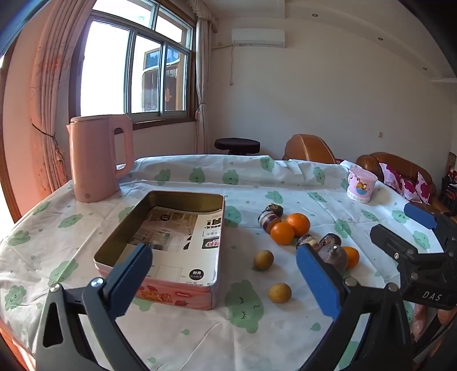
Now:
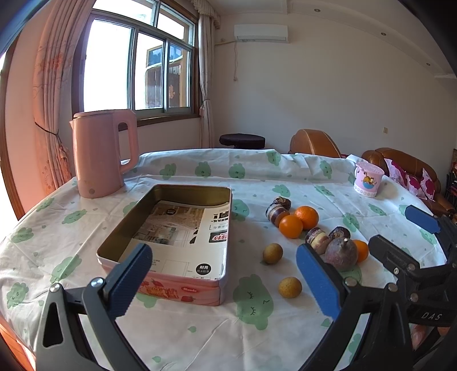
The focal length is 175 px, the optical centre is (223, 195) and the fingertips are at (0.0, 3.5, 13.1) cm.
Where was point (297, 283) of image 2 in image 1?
[287, 288]
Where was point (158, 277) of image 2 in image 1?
[152, 282]
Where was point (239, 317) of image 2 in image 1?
[230, 321]
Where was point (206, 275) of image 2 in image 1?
[199, 280]
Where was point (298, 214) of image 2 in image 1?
[290, 221]
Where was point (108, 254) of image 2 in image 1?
[105, 259]
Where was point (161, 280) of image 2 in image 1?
[155, 285]
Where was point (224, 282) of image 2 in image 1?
[215, 287]
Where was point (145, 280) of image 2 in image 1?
[142, 284]
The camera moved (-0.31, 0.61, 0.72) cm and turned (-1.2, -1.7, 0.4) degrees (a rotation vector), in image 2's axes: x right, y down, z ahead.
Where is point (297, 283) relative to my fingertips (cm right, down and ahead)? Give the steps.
Same point in image 1: (287, 288)
Lens distortion: too large to triangulate
Depth by eye ≈ 16.1 cm
Right of the camera ≈ 8.1 cm
Down from the camera ≈ 9.6 cm
Offset = (right, down, depth) - fingertips = (8.1, 9.6, 16.1) - (0.0, 3.5, 13.1) = (8.1, 6.1, 3.0) cm
Between the fingers? no
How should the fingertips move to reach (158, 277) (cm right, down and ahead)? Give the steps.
Same point in image 1: (152, 282)
Lens distortion: too large to triangulate
Depth by eye ≈ 14.3 cm
Right of the camera ≈ -6.2 cm
Down from the camera ≈ 7.8 cm
Offset = (right, down, depth) - fingertips = (-6.2, 7.8, 14.3) - (0.0, 3.5, 13.1) = (-6.2, 4.3, 1.2) cm
Between the fingers? no
